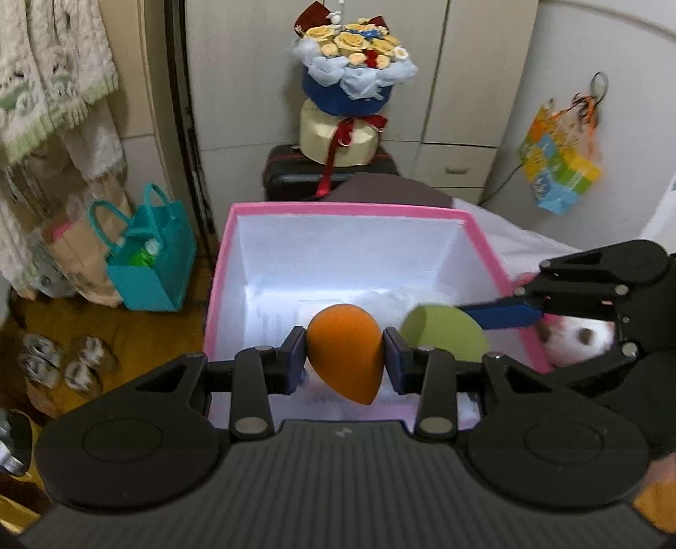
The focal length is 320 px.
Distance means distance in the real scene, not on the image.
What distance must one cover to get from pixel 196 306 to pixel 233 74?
0.780 metres

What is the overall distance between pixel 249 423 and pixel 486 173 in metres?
1.289

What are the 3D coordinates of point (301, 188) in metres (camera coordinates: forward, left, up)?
(0.761, 0.098, 0.178)

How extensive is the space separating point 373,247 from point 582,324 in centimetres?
23.1

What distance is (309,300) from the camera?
310 millimetres

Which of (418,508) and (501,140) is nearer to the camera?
(418,508)

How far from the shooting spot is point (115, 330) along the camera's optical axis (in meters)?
0.931

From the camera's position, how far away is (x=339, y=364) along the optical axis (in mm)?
134

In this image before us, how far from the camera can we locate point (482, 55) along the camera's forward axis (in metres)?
0.764

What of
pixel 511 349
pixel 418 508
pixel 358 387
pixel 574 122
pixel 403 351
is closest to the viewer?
pixel 418 508

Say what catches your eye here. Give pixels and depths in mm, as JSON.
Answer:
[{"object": "open pink box", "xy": [347, 208], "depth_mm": 250}, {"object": "dark suitcase", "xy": [296, 178], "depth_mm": 748}, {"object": "orange teardrop sponge", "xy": [345, 346], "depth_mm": 134}, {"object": "teal bag", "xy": [148, 270], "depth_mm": 686}, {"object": "white plush toy", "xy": [579, 338], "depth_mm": 242}, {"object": "green sponge", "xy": [440, 336], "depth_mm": 148}]

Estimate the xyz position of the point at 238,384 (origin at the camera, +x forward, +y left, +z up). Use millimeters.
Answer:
(79, 29, -34)

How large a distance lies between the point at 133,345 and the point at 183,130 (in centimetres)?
77.3

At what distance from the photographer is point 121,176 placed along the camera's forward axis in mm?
890

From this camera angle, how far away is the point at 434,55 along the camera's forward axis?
0.757 metres

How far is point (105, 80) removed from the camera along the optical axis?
1.829 ft

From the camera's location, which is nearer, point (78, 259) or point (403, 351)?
point (403, 351)

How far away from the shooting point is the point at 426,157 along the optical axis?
103.1 cm
